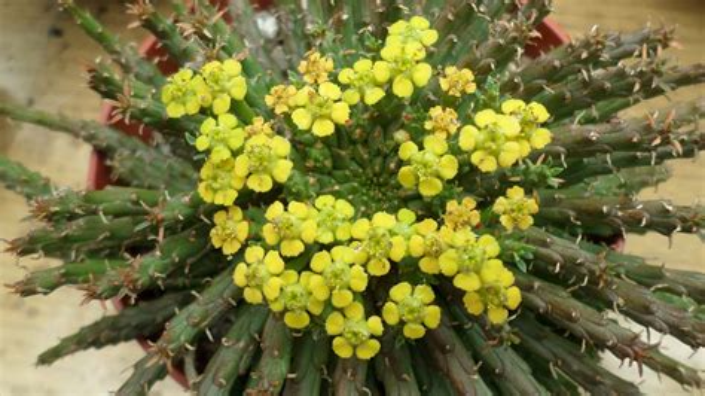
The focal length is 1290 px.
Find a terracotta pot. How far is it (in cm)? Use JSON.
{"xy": [171, 67], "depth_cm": 32.8}
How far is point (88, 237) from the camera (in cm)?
25.4
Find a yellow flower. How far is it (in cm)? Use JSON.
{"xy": [467, 258], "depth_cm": 21.4}
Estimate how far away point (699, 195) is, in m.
0.340
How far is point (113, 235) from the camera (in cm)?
25.6
